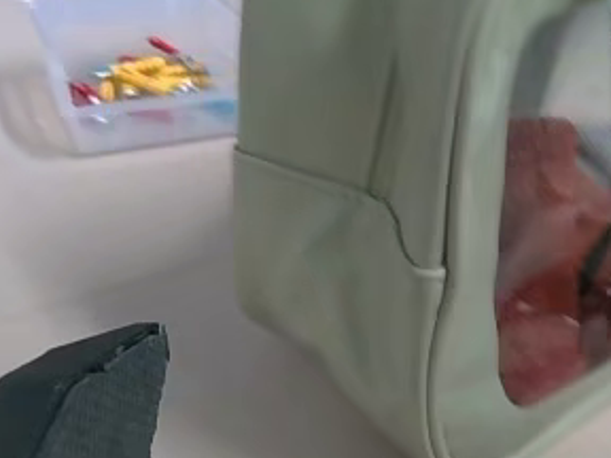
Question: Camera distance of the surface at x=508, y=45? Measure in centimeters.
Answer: 16.3 cm

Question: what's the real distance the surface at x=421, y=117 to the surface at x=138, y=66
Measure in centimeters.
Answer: 30.8 cm

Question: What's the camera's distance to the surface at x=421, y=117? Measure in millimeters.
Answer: 171 mm

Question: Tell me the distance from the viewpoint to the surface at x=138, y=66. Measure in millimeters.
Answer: 452 mm

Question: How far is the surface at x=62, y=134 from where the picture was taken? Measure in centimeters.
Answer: 41.6 cm

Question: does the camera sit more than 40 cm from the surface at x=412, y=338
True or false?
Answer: false

